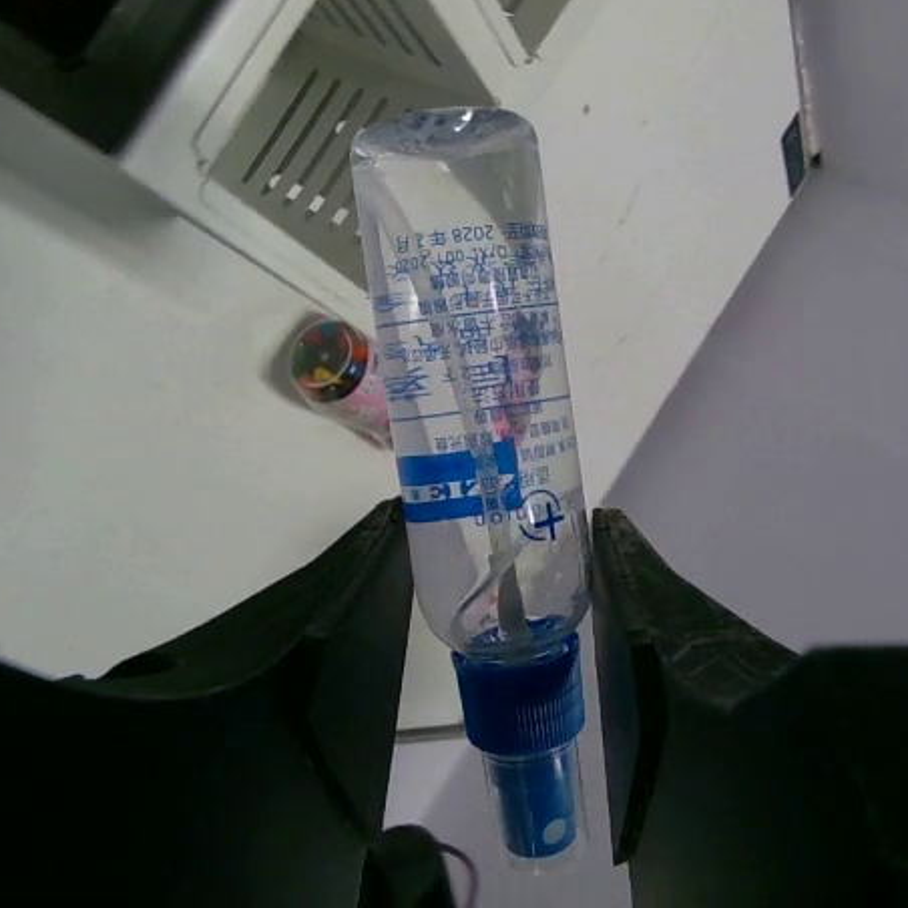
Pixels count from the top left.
(1) How much distance separates the camera from the blue cap located at column 517, row 738? (Unit: centimetres)
Solution: about 13.5 centimeters
(2) Estimate the physical length of the tube located at column 473, row 366 from the picture. (Unit: centimetres)
Solution: about 13.0 centimeters
(3) Tell me the width of the tube located at column 473, row 366 in the real world. (Unit: centimetres)
Solution: about 3.1 centimeters
